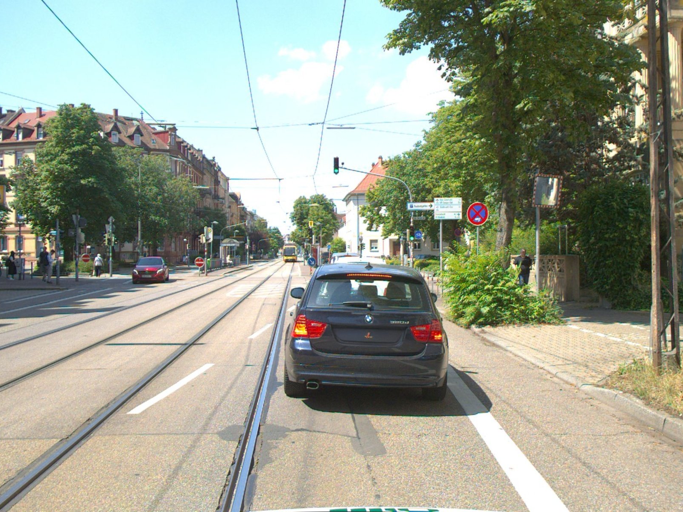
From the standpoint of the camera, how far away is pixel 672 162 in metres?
8.22

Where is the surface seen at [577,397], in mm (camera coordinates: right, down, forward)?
(2708, 1548, 7897)

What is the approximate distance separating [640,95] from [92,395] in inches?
929

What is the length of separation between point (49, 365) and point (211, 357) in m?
2.27

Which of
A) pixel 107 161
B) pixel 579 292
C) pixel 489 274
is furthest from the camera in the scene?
pixel 107 161

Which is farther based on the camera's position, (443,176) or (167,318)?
(443,176)

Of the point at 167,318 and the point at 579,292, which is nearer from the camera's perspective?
the point at 167,318

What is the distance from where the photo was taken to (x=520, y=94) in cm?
1543

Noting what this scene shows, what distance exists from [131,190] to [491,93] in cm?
5327

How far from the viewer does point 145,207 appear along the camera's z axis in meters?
68.0

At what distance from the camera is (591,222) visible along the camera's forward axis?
1804cm

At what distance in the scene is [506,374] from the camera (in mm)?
9299

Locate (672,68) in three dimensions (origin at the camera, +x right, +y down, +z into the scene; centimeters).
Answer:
(397, -215, 823)

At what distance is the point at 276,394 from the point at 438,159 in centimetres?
3893

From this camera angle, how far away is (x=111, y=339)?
42.1ft

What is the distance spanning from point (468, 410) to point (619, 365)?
3568 mm

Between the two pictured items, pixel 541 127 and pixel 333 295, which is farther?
pixel 541 127

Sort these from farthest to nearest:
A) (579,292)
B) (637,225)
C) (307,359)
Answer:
1. (579,292)
2. (637,225)
3. (307,359)

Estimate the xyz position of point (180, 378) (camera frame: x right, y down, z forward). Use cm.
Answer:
(-201, 146, 865)

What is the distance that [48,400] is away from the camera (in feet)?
24.1

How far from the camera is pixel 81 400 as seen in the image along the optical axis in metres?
7.28

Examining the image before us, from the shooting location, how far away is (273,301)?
22608mm

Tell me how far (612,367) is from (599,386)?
1660 millimetres
